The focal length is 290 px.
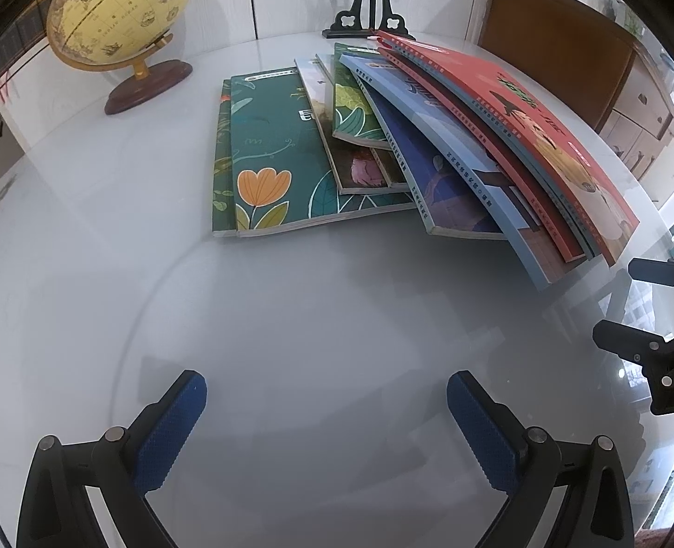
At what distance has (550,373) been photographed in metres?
0.11

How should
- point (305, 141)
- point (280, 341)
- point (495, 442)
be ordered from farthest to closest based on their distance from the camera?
point (305, 141) → point (280, 341) → point (495, 442)

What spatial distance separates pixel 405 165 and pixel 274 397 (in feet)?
0.39

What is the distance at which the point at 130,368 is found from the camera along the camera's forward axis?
0.350 feet

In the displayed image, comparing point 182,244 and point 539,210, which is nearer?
point 539,210

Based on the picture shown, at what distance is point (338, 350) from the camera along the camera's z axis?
0.384 feet

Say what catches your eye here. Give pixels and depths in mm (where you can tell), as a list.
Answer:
- globe (113,23)
- white glossy table (280,306): 126 mm
- green flower-cover book (276,158): 163 mm
- wooden cabinet (559,60)

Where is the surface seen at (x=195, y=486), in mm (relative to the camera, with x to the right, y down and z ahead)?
(-59, 89, 84)

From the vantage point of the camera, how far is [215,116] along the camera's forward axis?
0.21 meters

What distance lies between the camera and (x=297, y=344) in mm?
118

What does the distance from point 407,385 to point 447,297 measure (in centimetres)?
4.7

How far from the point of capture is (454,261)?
0.14m

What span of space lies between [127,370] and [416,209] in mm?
177

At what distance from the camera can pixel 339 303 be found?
5.03 inches

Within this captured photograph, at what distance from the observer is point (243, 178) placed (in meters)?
0.15

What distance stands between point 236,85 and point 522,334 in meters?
0.30

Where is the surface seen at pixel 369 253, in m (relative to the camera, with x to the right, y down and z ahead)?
(0.016, -0.010, 0.141)

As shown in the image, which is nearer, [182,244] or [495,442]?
[495,442]
